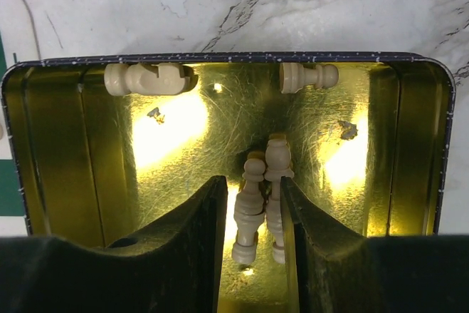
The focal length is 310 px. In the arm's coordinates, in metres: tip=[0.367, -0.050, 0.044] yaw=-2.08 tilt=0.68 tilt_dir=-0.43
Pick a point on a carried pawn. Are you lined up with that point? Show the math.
Carried pawn: at (248, 216)
Spot straight below the gripper: (254, 176)
Error right in the picture: about -0.004 m
Error up in the picture: about -0.020 m
Picture right, in the arm's axes = (cos(yaw), sin(yaw)) = (cos(-2.08), sin(-2.08)) = (-0.487, -0.873)
Picture up, in the arm's axes = (-sin(yaw), cos(yaw)) = (0.873, -0.487)
Move = error right * picture right + error up * picture up = -0.004 * (-0.487, -0.873) + (-0.020) * (0.873, -0.487) = (-0.016, 0.013) m
New position = tip + move = (0.367, -0.050) + (-0.016, 0.013) = (0.351, -0.037) m
Length of the move = sqrt((-0.016)^2 + 0.013^2) = 0.021 m
Lined up (within 0.02 m)? 0.021 >= 0.02, so no
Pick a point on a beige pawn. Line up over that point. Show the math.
Beige pawn: at (298, 77)
Spot straight below the gripper: (254, 176)
Error right in the picture: about 0.021 m
Error up in the picture: about 0.050 m
Picture right, in the arm's axes = (cos(yaw), sin(yaw)) = (cos(-2.08), sin(-2.08)) = (-0.487, -0.873)
Picture up, in the arm's axes = (-sin(yaw), cos(yaw)) = (0.873, -0.487)
Move = error right * picture right + error up * picture up = 0.021 * (-0.487, -0.873) + 0.050 * (0.873, -0.487) = (0.033, -0.043) m
New position = tip + move = (0.367, -0.050) + (0.033, -0.043) = (0.400, -0.093) m
Length of the move = sqrt(0.033^2 + (-0.043)^2) = 0.054 m
Lined up before the move (within 0.02 m)? 0.054 >= 0.02, so no
